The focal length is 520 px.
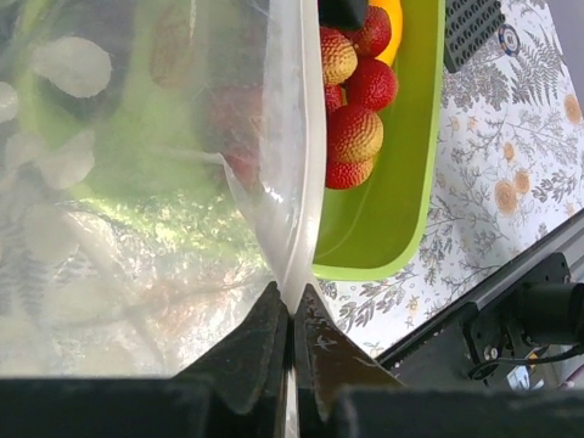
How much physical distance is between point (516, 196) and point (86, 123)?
47.2cm

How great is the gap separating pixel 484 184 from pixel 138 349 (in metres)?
0.407

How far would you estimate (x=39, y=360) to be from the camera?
28.8cm

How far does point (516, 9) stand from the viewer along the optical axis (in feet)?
2.120

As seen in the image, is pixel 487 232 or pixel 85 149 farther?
pixel 487 232

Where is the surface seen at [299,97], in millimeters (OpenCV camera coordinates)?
(2, -34, 150)

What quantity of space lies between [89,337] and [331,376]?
0.819 ft

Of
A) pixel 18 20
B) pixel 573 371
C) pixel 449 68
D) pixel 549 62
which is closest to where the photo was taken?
pixel 18 20

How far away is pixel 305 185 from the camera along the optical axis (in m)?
0.140

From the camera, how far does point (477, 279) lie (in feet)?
1.735

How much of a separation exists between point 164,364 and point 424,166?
0.751 ft

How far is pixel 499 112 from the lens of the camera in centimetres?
59.3

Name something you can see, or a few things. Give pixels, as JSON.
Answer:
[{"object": "clear dotted zip-top bag", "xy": [23, 173]}]

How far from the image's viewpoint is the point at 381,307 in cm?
44.9

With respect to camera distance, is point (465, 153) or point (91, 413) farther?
point (465, 153)

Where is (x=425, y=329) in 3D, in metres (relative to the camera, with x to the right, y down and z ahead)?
(0.124, 0.103, 0.485)

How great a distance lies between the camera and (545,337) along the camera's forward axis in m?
0.516

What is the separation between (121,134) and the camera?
30.3cm
